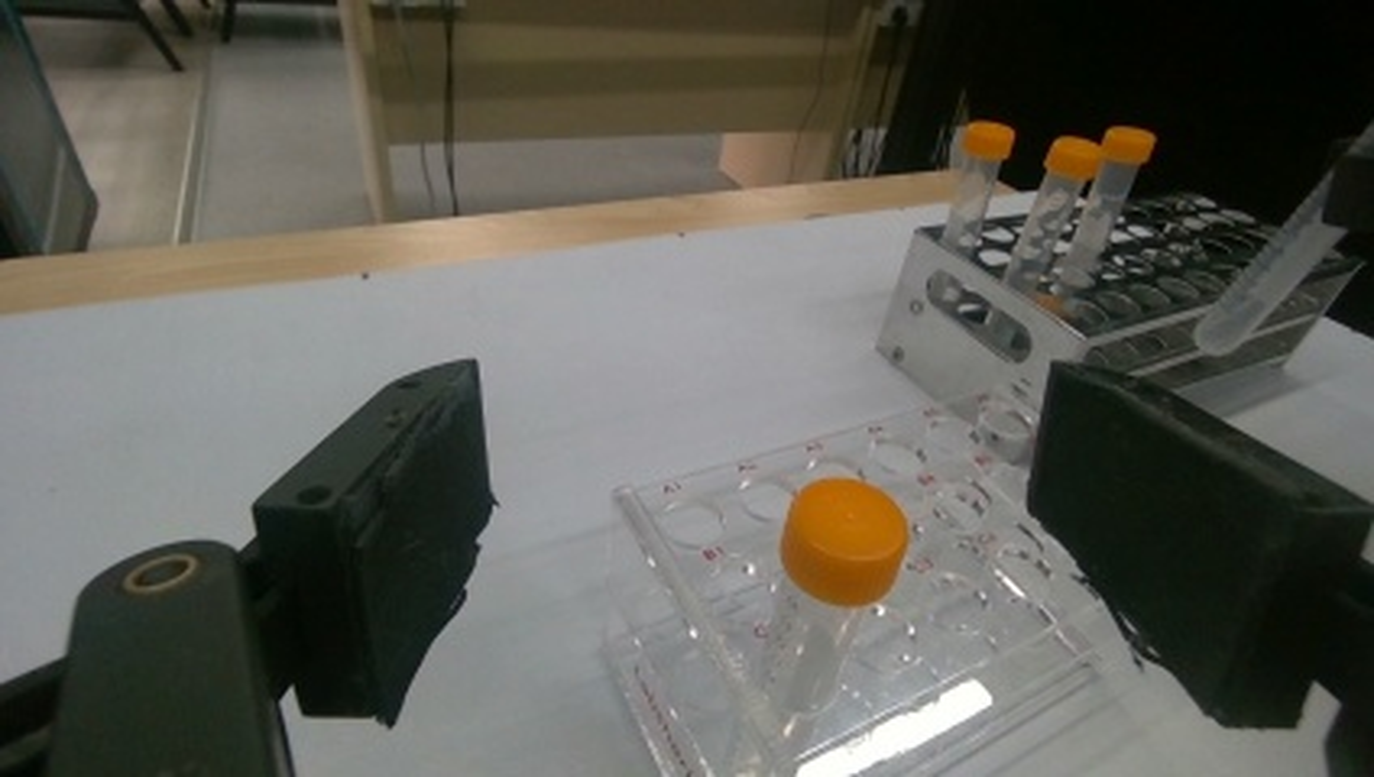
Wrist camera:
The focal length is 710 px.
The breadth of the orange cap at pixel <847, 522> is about 1.9 centimetres.
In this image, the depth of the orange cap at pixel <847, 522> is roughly 12.0 centimetres.
